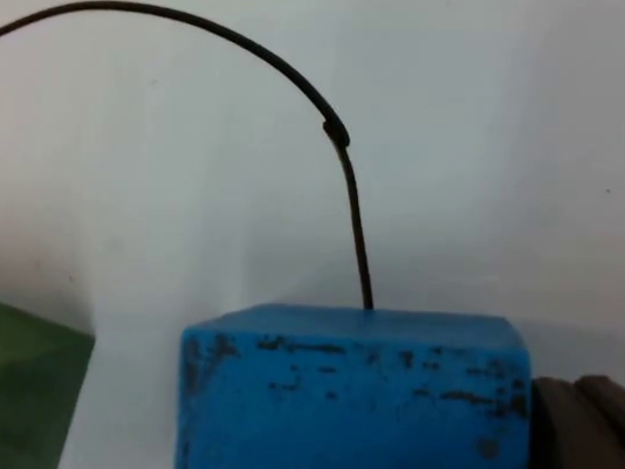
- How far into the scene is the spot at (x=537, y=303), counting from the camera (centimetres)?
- The camera is 14.3 cm from the spot at (x=537, y=303).
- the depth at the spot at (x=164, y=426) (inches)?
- About 6.2 in.
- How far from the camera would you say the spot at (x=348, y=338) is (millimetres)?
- Depth: 103 mm.
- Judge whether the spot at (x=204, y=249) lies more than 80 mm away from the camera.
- yes
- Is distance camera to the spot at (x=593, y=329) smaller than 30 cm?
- yes
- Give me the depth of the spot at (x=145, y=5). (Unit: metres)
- The spot at (x=145, y=5) sits about 0.161 m away.
